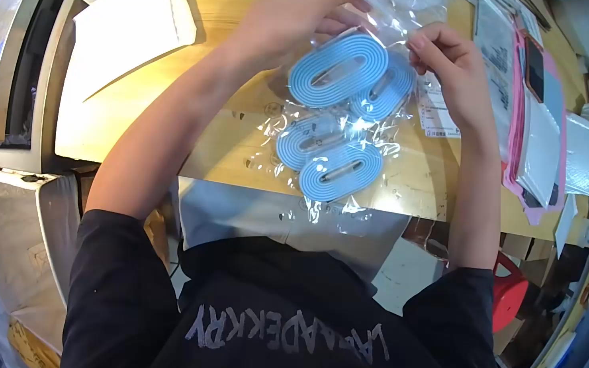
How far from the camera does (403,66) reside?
0.255 meters

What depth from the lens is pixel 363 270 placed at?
0.459m

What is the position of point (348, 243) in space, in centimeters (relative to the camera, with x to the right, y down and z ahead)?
(10.2, 11.1, 44.3)

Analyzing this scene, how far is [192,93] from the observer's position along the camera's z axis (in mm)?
184

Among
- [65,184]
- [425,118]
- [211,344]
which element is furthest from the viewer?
[65,184]

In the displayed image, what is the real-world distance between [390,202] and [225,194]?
0.276m

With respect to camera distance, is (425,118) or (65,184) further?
(65,184)

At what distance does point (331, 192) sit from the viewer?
0.940 feet

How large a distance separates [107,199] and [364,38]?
1.007ft

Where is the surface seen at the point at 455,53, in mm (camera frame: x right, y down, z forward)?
(166, -133, 182)

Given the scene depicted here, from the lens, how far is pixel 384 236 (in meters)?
0.461

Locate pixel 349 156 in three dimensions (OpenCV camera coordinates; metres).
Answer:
(0.063, -0.032, 0.275)

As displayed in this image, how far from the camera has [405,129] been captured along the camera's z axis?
295mm

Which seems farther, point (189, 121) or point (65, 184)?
point (65, 184)

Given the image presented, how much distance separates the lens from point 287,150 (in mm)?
274

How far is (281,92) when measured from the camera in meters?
0.275

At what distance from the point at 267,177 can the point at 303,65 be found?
0.444ft

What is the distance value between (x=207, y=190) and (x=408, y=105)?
35.7 centimetres

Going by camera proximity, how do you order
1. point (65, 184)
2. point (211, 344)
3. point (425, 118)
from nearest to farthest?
point (211, 344) < point (425, 118) < point (65, 184)

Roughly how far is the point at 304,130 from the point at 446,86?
0.524 feet

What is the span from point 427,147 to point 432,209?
8.9 cm

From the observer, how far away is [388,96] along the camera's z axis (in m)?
0.257
